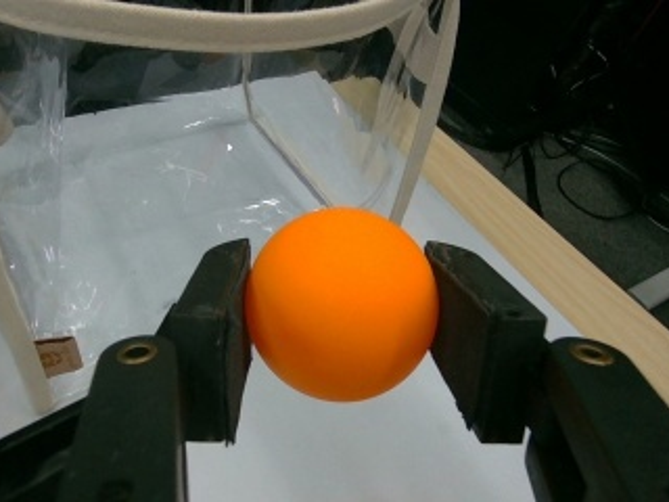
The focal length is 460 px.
The distance between the lens and point (492, 400) is 3 inches.
In camera coordinates, point (132, 42) has a depth of 5 inches.
In camera coordinates, point (76, 51) has a depth of 12 inches.
The distance of point (496, 208) from point (132, 42) is about 16 inches.
The actual distance between point (59, 346) and point (609, 379) is close to 9 inches.
Behind point (609, 379), at a greater camera distance, sits point (496, 208), by 15 inches.
Measured from the camera, point (638, 21) is 62 inches away.
In camera coordinates, point (59, 346) has a depth of 8 inches.
